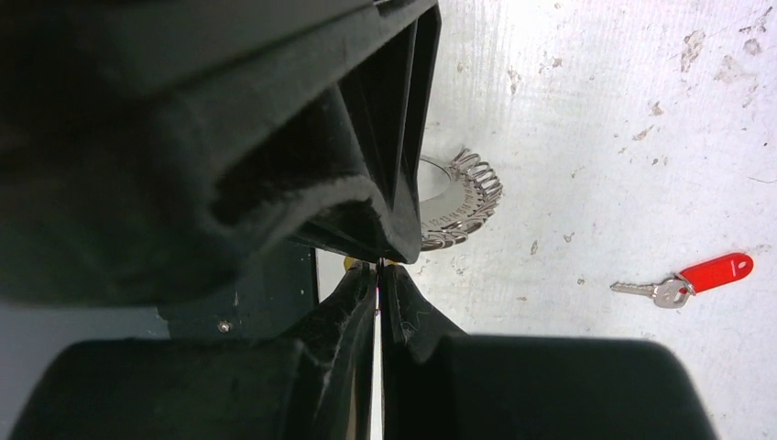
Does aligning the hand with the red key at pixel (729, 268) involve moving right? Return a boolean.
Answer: True
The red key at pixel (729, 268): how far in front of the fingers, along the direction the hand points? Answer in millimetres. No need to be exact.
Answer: 66 mm.
